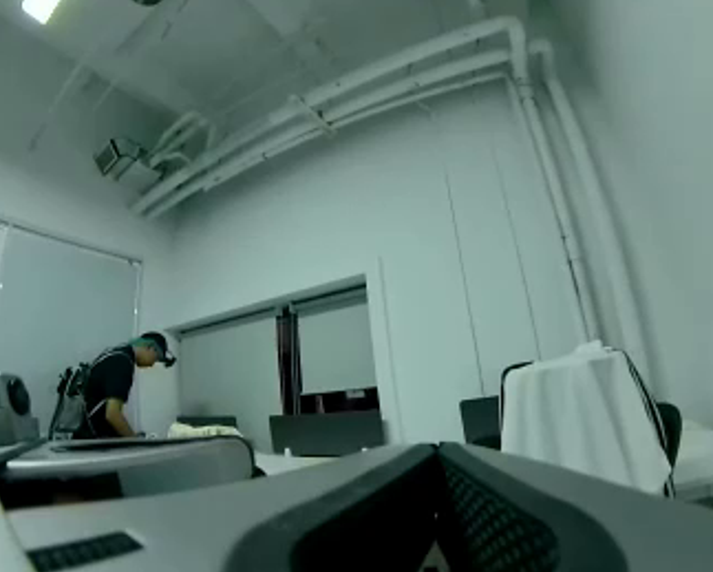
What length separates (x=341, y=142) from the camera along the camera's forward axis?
2339 mm

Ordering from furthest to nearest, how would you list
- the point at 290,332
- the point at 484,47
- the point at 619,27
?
1. the point at 290,332
2. the point at 484,47
3. the point at 619,27

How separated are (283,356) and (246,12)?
8.257 feet

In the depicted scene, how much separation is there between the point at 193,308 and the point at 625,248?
122.79 inches

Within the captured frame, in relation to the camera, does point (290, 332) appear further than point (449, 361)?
Yes

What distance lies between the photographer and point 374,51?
7.651 feet

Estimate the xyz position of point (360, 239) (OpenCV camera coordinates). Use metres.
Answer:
(0.023, -0.284, 2.060)

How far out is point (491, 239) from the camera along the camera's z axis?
1629 millimetres

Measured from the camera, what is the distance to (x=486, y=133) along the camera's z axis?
5.777 feet

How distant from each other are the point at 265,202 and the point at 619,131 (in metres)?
2.444

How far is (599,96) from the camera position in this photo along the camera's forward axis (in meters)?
1.424

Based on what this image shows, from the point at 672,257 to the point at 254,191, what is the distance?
111.98 inches

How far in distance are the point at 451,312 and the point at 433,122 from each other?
1.230 metres

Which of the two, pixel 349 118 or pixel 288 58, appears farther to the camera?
pixel 288 58

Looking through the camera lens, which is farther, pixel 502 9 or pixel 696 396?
pixel 502 9

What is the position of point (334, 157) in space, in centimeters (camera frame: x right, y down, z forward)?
(-17.9, -90.5, 233.1)

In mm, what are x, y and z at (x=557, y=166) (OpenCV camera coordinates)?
(1052, -659, 1509)

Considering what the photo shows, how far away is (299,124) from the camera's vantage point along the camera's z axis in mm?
2163

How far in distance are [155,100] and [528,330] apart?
3.580 m

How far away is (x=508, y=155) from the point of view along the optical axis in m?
1.661

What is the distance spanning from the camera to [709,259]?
29.75 inches

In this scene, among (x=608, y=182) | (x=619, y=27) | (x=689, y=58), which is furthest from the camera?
(x=608, y=182)

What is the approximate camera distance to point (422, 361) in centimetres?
170.0
